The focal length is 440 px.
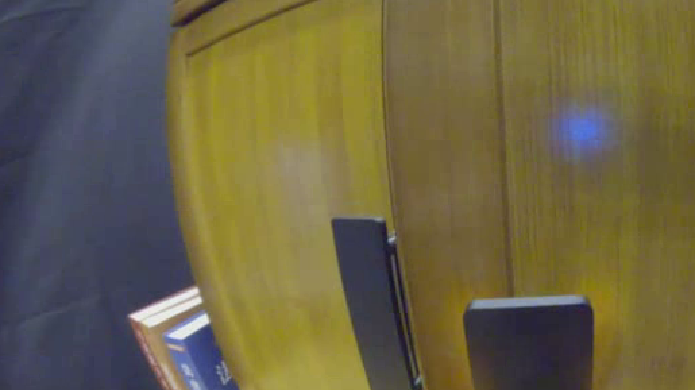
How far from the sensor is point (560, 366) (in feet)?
0.276

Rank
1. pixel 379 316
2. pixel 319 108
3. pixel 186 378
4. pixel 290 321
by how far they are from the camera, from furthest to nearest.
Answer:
1. pixel 186 378
2. pixel 290 321
3. pixel 319 108
4. pixel 379 316

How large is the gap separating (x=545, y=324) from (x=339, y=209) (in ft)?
0.615

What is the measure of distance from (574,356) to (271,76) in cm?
26.5

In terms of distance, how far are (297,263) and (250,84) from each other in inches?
5.76

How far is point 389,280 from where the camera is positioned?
0.671 ft

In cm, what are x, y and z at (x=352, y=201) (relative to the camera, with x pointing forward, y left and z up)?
(25.5, -0.3, -0.4)

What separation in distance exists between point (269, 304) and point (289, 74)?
0.192 m

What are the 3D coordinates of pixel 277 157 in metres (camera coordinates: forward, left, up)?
(0.292, 0.049, 0.029)

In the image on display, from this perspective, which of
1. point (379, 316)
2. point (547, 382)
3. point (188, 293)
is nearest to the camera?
point (547, 382)

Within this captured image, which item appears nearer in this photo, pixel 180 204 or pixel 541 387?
pixel 541 387

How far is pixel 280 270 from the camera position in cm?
31.5

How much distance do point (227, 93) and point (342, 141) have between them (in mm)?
128

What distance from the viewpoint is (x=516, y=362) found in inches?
3.50

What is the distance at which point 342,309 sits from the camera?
28.3 cm

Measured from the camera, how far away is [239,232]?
33.8 cm

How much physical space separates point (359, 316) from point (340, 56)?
0.540ft

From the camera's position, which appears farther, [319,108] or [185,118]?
[185,118]

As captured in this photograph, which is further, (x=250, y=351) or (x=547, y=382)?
(x=250, y=351)

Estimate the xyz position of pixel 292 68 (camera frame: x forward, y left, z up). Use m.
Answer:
(0.272, 0.043, 0.091)

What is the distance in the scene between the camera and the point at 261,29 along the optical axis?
28.9 cm

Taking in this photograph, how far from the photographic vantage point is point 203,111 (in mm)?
344

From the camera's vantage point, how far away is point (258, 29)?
0.956 feet
